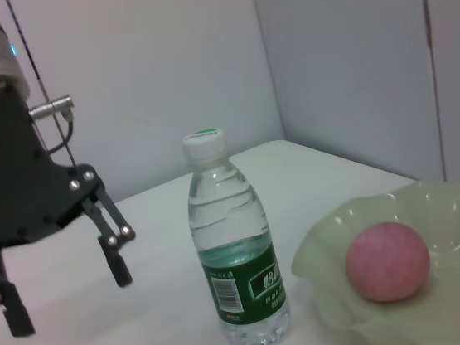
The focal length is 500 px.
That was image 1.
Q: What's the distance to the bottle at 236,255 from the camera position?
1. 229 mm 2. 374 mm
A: 2. 374 mm
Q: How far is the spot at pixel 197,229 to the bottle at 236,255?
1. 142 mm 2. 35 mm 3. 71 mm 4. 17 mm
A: 2. 35 mm
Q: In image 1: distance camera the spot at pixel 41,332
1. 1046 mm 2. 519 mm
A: 2. 519 mm
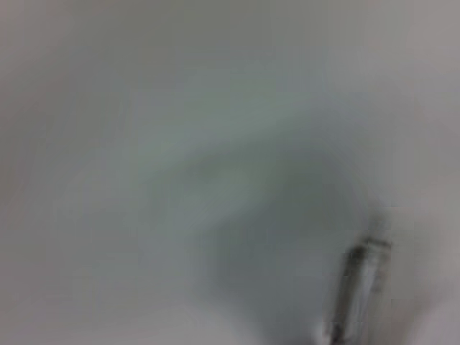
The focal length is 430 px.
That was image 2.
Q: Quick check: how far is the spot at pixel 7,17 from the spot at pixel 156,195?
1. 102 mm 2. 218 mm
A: 1. 102 mm
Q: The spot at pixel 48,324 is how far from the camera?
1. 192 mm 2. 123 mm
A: 1. 192 mm
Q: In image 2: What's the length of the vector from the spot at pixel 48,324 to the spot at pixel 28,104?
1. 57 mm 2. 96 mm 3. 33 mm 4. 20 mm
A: 2. 96 mm
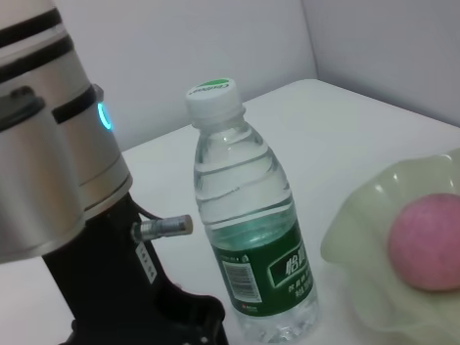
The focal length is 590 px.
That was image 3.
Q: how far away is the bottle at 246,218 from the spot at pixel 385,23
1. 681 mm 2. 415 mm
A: 2. 415 mm
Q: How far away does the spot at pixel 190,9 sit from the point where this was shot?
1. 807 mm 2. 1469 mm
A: 1. 807 mm
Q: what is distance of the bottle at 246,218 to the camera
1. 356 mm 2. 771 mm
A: 1. 356 mm
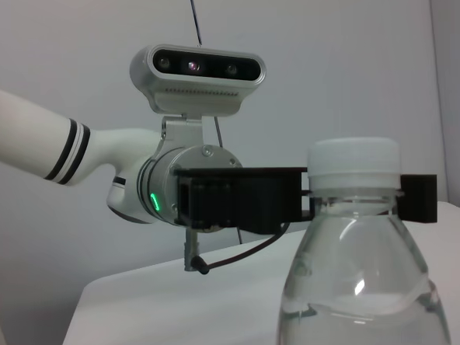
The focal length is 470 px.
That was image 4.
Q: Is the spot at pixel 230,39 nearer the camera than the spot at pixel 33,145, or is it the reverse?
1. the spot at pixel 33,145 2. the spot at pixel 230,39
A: 1. the spot at pixel 33,145
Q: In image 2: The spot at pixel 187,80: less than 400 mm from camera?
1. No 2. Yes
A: 2. Yes
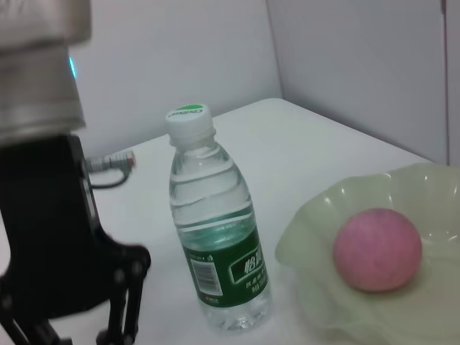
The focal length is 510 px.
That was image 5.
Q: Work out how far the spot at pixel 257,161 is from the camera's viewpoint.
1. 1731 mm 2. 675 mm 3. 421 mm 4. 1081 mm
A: 2. 675 mm
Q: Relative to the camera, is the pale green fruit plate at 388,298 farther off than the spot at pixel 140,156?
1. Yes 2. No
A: 2. No
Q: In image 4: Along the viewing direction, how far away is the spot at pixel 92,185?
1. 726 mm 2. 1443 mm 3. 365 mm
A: 1. 726 mm
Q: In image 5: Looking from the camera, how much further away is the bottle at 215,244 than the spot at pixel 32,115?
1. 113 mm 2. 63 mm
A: 1. 113 mm
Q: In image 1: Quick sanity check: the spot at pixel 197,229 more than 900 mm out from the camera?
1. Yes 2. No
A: 2. No
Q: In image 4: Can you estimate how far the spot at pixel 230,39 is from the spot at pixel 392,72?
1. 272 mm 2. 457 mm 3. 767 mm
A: 1. 272 mm
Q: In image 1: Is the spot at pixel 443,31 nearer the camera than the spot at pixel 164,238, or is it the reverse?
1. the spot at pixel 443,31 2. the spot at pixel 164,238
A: 1. the spot at pixel 443,31
